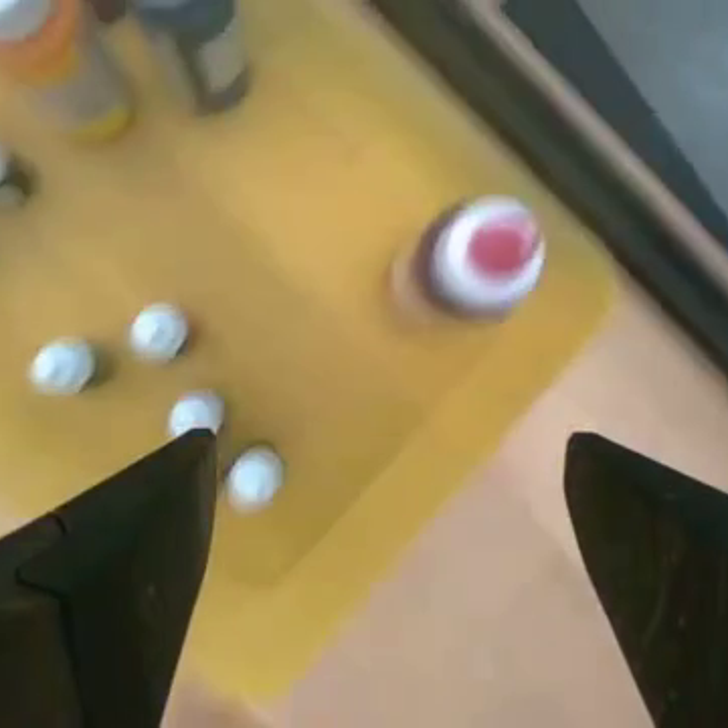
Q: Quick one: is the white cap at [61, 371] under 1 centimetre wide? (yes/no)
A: No.
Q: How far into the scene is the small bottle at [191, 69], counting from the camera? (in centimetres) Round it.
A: 21 centimetres.
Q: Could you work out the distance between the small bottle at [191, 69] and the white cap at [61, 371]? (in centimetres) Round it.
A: 11 centimetres.
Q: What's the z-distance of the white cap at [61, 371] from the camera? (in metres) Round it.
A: 0.22 metres.
